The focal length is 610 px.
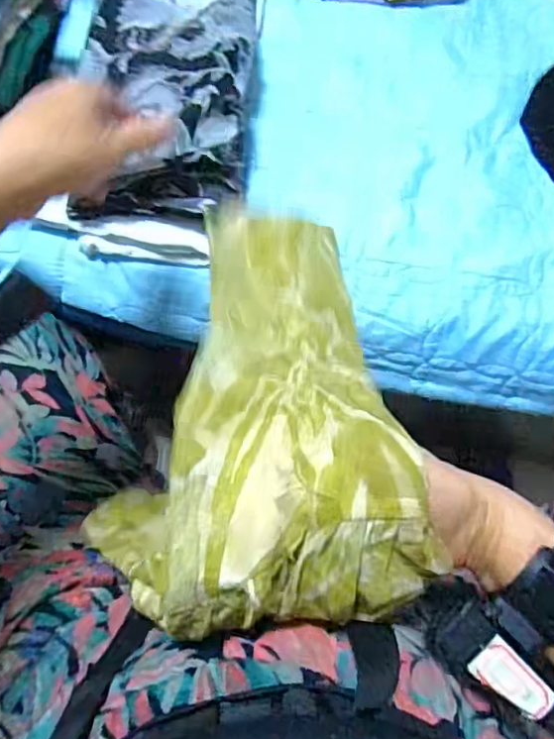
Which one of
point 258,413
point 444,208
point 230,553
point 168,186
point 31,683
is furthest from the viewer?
point 444,208

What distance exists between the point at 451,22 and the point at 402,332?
1.316 ft

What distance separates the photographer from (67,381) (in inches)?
22.63

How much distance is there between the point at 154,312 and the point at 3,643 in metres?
0.29

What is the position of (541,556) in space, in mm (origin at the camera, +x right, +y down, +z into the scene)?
(145, 101, 346)

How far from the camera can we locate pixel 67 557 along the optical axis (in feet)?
1.61

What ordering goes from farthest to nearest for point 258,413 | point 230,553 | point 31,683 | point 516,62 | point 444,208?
point 516,62 > point 444,208 > point 31,683 > point 258,413 > point 230,553

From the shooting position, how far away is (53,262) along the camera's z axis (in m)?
0.59

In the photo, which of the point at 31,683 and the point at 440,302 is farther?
the point at 440,302

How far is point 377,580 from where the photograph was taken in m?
0.34

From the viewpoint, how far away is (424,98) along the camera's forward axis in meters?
0.65

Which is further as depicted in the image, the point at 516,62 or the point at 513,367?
the point at 516,62

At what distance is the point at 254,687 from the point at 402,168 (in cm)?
49.1

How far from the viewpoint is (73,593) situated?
0.47m

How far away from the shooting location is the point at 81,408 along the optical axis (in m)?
0.57

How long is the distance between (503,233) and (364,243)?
0.14m

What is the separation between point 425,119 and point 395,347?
0.26 meters

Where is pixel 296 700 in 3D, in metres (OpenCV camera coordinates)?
(0.010, 0.170, 0.336)

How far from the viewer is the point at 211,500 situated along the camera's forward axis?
0.34 meters

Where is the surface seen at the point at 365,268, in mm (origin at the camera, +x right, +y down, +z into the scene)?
(85, -98, 580)

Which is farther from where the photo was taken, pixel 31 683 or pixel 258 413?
pixel 31 683

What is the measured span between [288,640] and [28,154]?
30.3 cm

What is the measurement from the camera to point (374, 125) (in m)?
0.64
